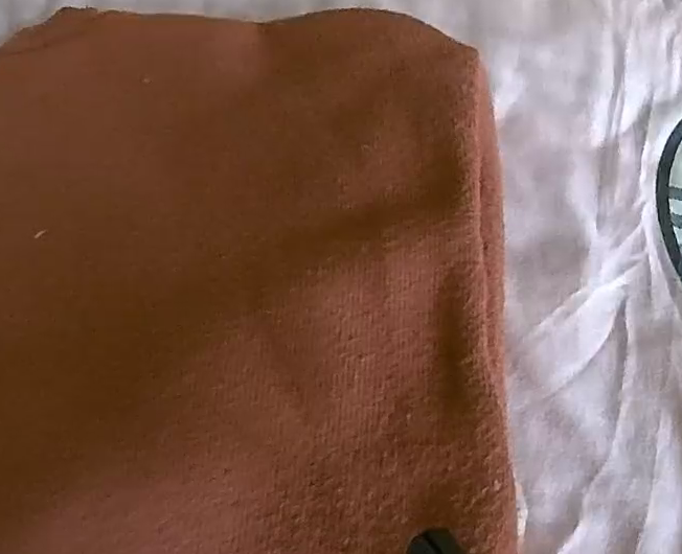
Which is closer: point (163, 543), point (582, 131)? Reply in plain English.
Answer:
Of point (163, 543) and point (582, 131), the camera is closer to point (163, 543).
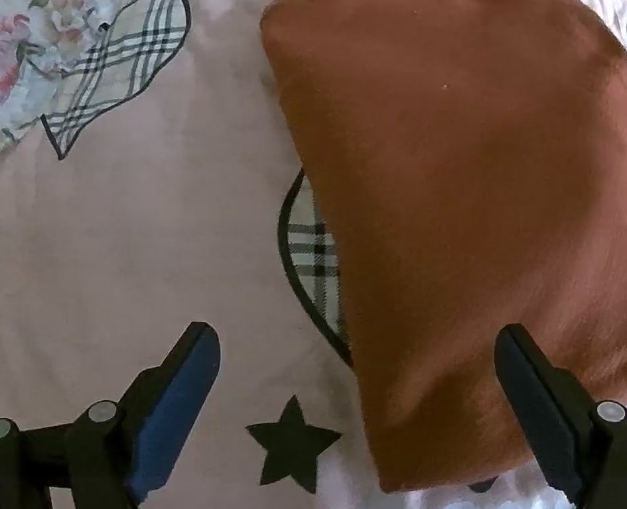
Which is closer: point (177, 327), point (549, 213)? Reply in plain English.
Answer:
Of point (177, 327) and point (549, 213), the camera is closer to point (549, 213).
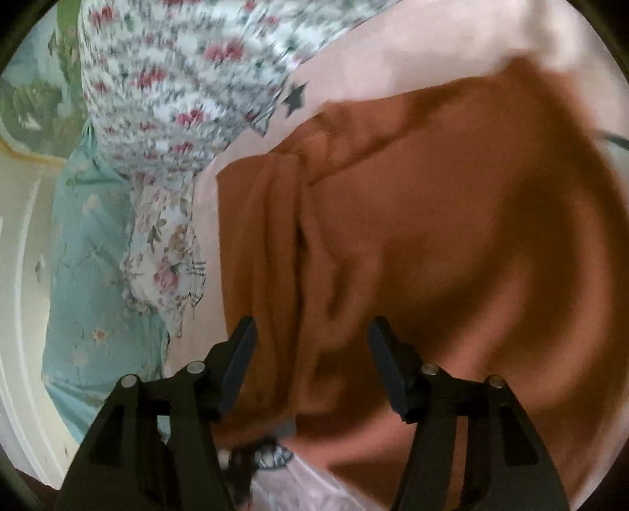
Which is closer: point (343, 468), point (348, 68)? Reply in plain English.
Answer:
Of point (343, 468) and point (348, 68), the camera is closer to point (343, 468).
